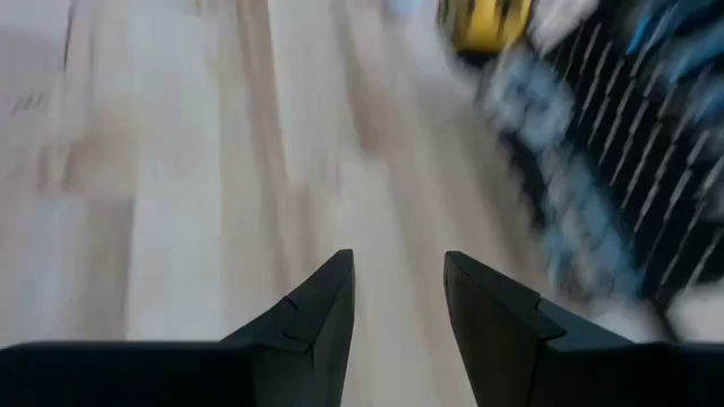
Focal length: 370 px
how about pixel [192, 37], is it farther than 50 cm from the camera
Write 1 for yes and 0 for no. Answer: 0
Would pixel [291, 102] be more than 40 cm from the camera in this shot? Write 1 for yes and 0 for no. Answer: 0
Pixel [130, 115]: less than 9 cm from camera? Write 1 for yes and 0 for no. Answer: 0
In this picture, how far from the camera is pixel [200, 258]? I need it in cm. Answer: about 21.0 cm
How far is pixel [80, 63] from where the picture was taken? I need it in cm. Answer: about 22.8 cm
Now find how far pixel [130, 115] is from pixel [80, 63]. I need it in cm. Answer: about 4.5 cm
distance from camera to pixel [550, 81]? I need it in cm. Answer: about 41.8 cm
